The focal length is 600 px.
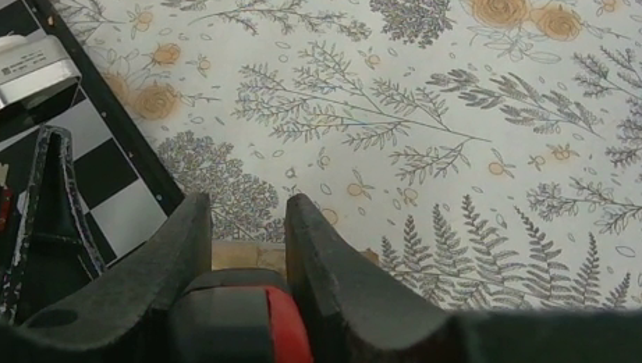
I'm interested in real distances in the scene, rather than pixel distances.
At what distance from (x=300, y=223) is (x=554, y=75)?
0.343 metres

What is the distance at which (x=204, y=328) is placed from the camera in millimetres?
88

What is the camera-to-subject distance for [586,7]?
1.428ft

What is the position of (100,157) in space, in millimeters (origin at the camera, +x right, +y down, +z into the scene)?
(-137, -15, 362)

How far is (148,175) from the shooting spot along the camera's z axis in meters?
0.358

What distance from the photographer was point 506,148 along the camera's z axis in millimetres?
393

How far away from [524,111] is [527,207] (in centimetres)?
6.6

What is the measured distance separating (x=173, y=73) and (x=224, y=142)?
0.068 meters

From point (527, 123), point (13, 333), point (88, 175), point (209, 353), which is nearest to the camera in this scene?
point (13, 333)

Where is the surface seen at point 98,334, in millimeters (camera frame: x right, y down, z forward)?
(-25, 17, 65)

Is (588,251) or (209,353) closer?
(209,353)

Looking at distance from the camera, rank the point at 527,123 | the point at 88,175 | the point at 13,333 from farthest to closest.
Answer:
1. the point at 527,123
2. the point at 88,175
3. the point at 13,333

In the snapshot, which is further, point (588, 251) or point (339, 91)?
point (339, 91)

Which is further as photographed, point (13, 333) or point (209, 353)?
point (209, 353)

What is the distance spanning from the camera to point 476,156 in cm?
39.0

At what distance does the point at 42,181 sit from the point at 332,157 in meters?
0.220

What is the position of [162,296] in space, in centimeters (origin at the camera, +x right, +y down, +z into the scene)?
(-2.3, 1.6, 8.4)

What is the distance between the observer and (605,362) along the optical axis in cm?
3.5

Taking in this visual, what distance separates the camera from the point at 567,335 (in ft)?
0.116

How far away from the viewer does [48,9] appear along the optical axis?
1.327 feet

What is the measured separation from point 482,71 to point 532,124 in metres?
0.048

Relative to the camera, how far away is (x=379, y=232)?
37.0cm

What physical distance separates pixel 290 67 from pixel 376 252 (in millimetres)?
140
